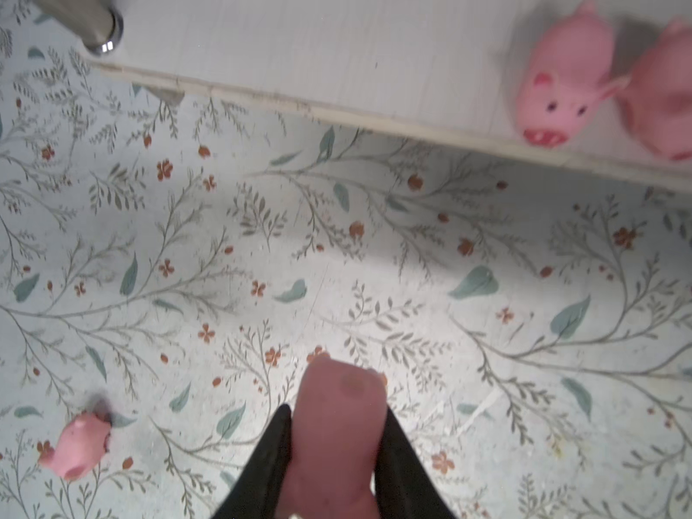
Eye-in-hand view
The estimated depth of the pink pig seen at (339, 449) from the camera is 0.074 m.
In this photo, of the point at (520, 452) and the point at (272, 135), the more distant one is the point at (272, 135).
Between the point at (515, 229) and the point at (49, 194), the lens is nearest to the point at (515, 229).
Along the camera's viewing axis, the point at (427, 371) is 0.206 m out.
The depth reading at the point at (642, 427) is 0.188 m.
